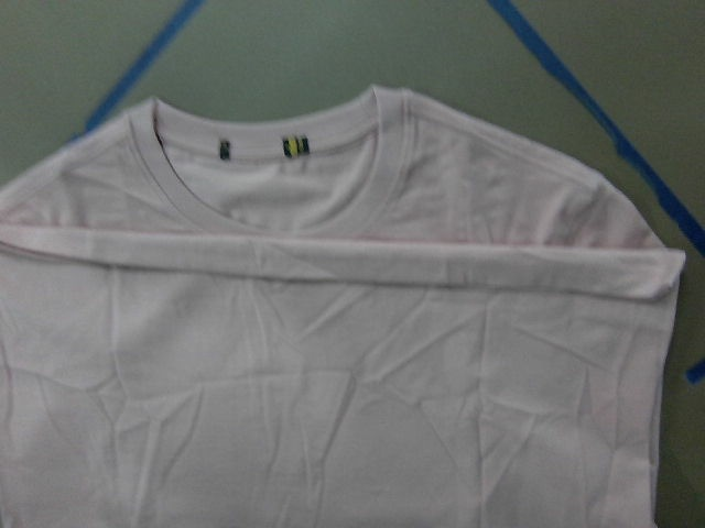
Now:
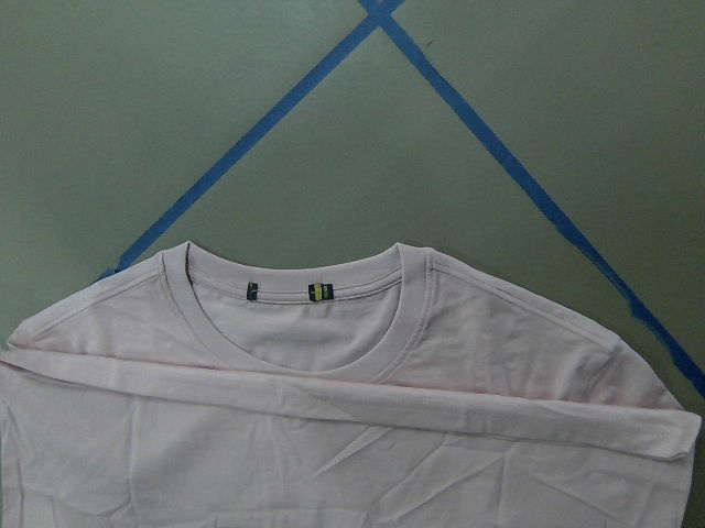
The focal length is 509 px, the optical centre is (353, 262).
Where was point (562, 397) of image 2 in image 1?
[544, 243]
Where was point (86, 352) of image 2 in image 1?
[59, 224]
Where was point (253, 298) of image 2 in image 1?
[226, 157]
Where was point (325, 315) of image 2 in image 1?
[301, 170]
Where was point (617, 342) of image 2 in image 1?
[601, 182]
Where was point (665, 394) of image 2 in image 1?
[650, 235]
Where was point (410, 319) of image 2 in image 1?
[389, 170]
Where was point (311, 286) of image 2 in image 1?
[285, 141]
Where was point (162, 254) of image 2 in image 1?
[128, 115]
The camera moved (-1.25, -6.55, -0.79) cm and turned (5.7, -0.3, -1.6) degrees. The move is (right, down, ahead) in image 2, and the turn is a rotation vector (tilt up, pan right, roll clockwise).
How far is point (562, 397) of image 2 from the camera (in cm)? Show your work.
In image 1: (544, 243)
Lens distortion: small
Without the rotation = (544, 243) rotated by (-5.7, 0.3, 1.6) degrees = (547, 299)
Disparity in y = 299 - 397 = -98 px
Pixels from centre = 299 - 262 = 37 px
Depth = (focal length * move down - pixels from centre * move ahead) / disparity = (509 * (-6.55) - 37 * (-0.79)) / (-98) = (-3333.95 - (-29.23)) / (-98) = -3304.72 / (-98) = 33.7 cm
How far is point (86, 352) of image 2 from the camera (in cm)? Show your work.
In image 1: (59, 224)
Lens distortion: small
Without the rotation = (59, 224) rotated by (-5.7, 0.3, 1.6) degrees = (64, 267)
Disparity in y = 267 - 352 = -85 px
Pixels from centre = 267 - 262 = 5 px
Depth = (focal length * move down - pixels from centre * move ahead) / disparity = (509 * (-6.55) - 5 * (-0.79)) / (-85) = (-3333.95 - (-3.95)) / (-85) = -3330 / (-85) = 39.2 cm
